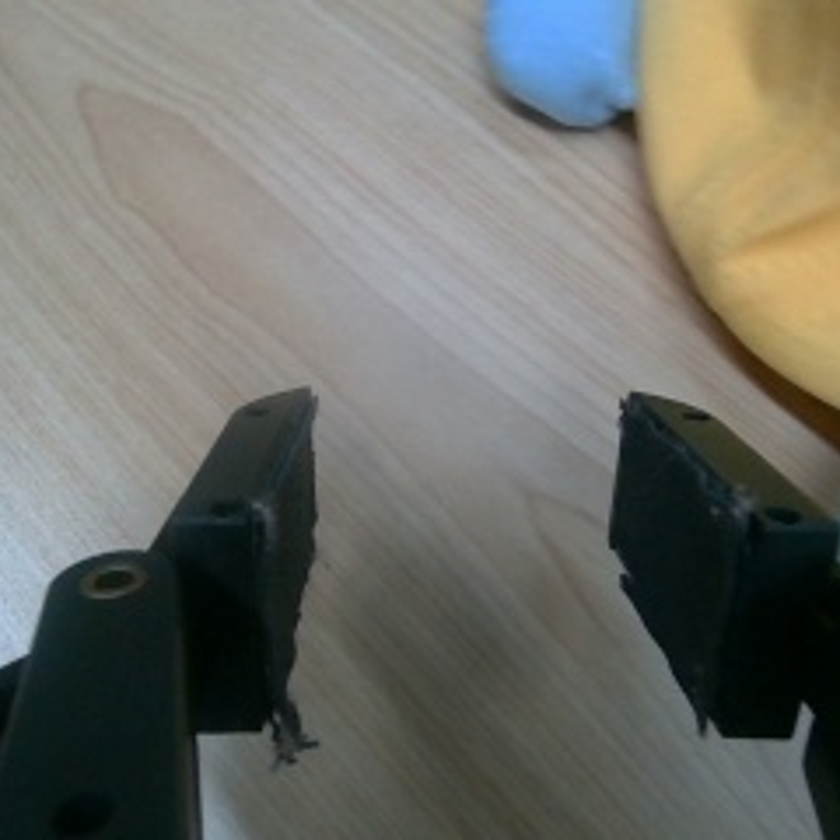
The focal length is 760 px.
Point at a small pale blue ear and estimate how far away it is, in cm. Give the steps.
Pixel: (558, 43)
Endpoints: (491, 63), (635, 63)
Size in pixels = 635 - 491 = 144 px
Actual size ≈ 2.8 cm
Distance from the camera = focal length * actual size / size in pixels = 760 * 2.8 / 144 = 14.8 cm
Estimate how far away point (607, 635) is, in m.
0.119
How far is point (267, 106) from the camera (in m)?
0.163
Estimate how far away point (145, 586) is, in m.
0.069
